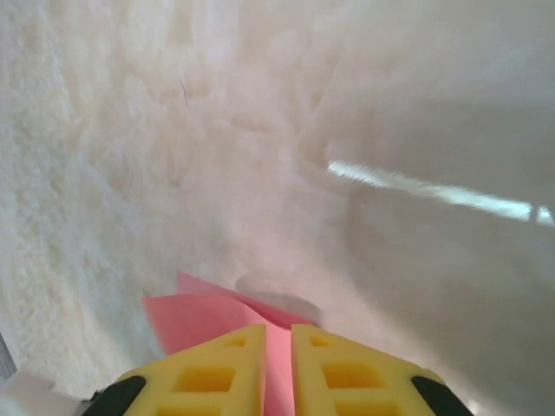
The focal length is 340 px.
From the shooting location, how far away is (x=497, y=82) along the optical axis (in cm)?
7.8

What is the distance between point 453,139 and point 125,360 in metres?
0.236

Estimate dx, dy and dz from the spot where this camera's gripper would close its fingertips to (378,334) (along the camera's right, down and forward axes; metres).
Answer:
(0.030, 0.002, 0.010)

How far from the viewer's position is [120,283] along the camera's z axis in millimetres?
223

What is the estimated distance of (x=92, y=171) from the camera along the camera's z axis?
239mm

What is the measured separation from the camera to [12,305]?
1.511 feet

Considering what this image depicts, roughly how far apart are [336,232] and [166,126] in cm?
10.9

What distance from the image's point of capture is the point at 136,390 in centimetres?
5.9

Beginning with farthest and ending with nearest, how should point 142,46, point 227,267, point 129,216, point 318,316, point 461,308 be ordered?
point 129,216 > point 142,46 > point 227,267 > point 318,316 > point 461,308

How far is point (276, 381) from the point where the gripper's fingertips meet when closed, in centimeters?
4.9

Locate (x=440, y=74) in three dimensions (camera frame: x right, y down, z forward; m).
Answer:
(0.041, -0.035, 0.085)

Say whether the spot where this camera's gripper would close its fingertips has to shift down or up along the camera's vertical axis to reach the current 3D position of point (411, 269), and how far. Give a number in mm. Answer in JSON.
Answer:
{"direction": "up", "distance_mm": 19}

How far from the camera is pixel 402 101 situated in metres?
0.092

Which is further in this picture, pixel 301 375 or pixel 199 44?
pixel 199 44

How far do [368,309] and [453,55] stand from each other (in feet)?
0.242

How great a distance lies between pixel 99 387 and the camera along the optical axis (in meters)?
0.265

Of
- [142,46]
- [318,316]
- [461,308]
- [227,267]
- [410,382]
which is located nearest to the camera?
[410,382]

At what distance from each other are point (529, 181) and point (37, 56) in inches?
14.79

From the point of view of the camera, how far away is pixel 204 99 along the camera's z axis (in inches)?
5.86

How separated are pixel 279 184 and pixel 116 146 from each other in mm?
136

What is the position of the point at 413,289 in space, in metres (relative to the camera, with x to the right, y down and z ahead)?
(0.038, 0.022, 0.095)

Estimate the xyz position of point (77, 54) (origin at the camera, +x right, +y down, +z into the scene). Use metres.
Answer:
(-0.143, -0.112, 0.240)

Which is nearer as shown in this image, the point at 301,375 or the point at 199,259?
the point at 301,375

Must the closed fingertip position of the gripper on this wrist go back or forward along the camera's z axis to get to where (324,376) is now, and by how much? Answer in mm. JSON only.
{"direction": "back", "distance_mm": 27}

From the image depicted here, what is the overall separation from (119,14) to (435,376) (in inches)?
9.07

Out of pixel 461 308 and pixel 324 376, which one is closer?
pixel 324 376

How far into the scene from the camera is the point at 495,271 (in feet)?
0.266
